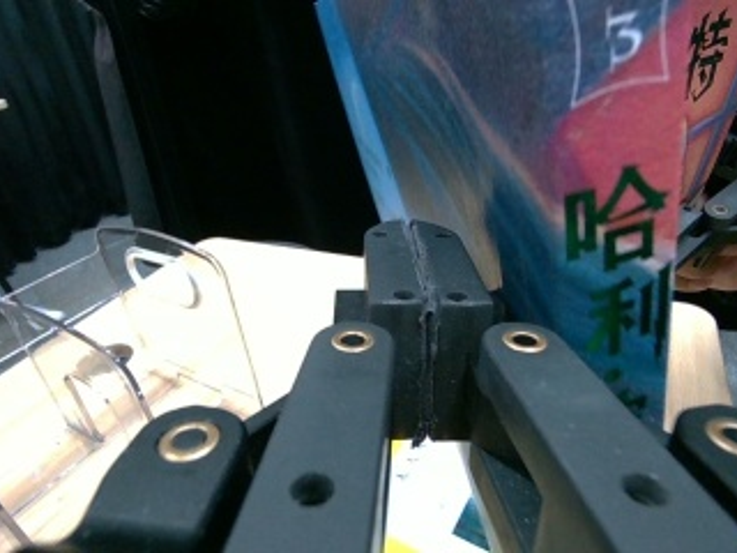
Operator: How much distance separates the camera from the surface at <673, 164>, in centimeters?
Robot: 6.9 cm
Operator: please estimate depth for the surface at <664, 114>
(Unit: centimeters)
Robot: 6.6 cm
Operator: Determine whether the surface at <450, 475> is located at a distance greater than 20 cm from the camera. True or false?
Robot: True
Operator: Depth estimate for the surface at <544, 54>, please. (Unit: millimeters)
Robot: 69 mm
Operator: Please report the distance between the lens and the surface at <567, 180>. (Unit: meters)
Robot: 0.078 m
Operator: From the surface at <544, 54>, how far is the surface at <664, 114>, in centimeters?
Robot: 1.8 cm
